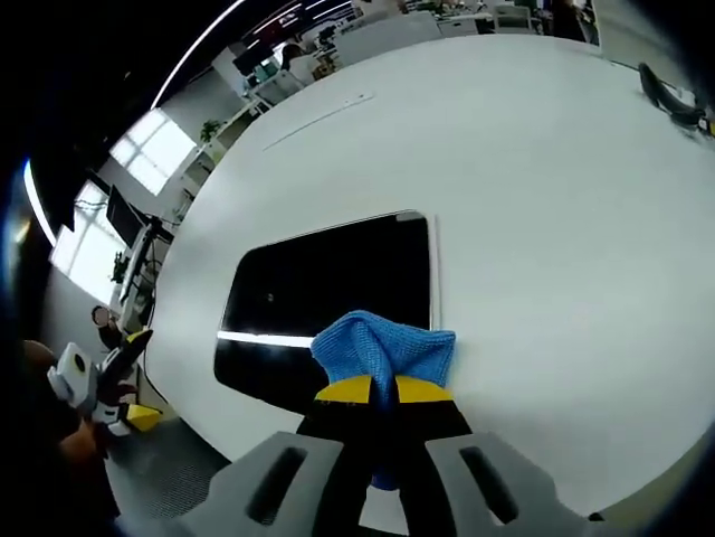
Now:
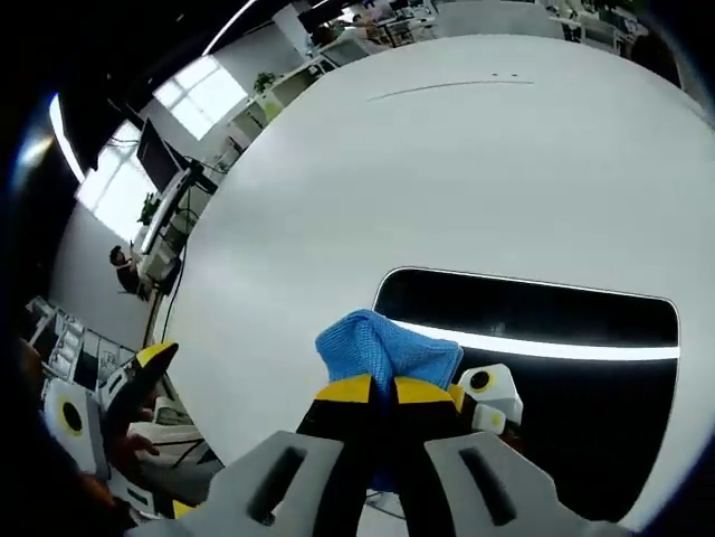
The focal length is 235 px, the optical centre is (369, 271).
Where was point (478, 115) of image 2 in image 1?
[320, 142]
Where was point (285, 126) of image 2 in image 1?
[217, 179]
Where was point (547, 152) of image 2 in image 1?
[351, 151]
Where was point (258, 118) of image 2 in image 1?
[208, 166]
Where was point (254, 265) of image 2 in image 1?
[194, 280]
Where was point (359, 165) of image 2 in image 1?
[247, 201]
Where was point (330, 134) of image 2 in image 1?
[239, 182]
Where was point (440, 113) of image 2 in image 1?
[299, 149]
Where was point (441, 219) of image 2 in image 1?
[274, 222]
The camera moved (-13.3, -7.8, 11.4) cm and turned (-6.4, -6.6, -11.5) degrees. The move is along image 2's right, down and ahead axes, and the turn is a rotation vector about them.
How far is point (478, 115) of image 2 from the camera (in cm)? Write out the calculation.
Match in image 1: (320, 142)
Lens distortion: too large to triangulate
Depth by eye ≈ 22.6 cm
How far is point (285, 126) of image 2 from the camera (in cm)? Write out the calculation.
Match in image 1: (217, 179)
Lens distortion: too large to triangulate
Depth by eye ≈ 52.6 cm
